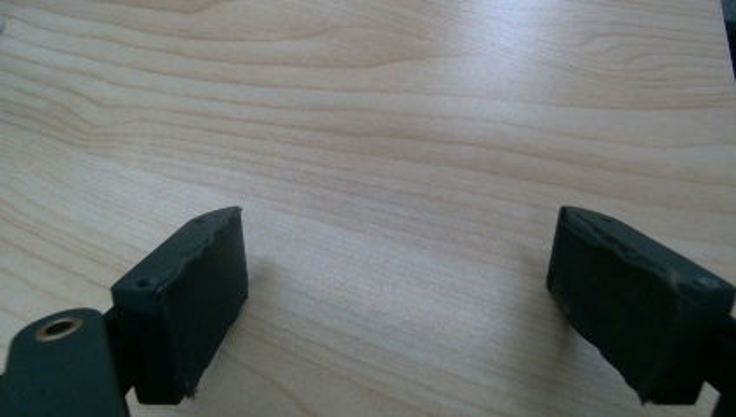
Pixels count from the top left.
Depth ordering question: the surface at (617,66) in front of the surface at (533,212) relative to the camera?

No.

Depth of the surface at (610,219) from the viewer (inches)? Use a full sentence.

The camera is separated from the surface at (610,219) by 3.1 inches.

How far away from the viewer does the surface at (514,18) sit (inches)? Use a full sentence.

The camera is separated from the surface at (514,18) by 6.0 inches.

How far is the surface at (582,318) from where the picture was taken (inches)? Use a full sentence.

The surface at (582,318) appears at a camera distance of 3.1 inches.

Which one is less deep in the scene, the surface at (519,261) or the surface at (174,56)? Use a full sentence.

Of the surface at (174,56) and the surface at (519,261), the one nearer the lens is the surface at (519,261).

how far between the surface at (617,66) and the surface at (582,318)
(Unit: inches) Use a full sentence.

In the real scene, the surface at (617,66) and the surface at (582,318) are separated by 4.3 inches, point to point.

